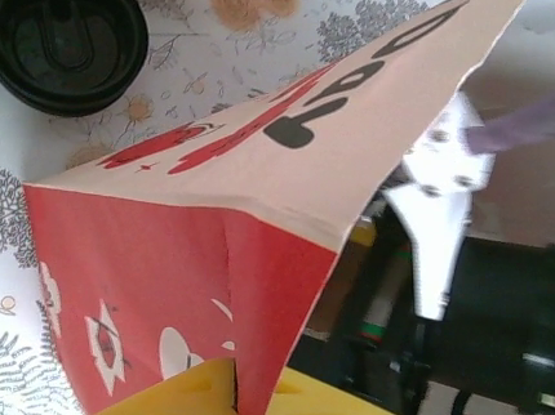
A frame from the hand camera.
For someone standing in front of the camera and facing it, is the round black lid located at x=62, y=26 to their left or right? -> right
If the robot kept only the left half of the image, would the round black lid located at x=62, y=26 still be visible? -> yes
